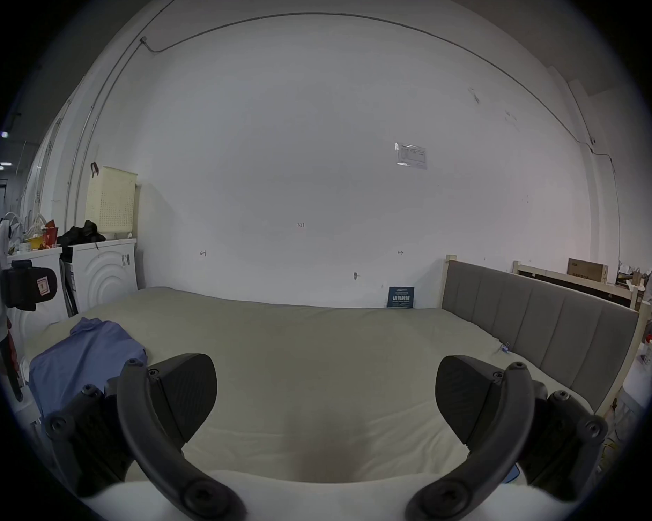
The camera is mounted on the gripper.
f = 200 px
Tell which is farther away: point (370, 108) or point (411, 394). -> Point (370, 108).
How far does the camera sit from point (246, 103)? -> Approx. 102 centimetres.
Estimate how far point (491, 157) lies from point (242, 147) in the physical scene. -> Approx. 188 centimetres.
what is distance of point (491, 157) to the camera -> Approx. 109 centimetres.
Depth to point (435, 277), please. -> Approx. 119 centimetres.
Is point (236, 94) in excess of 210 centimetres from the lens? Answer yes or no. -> No.
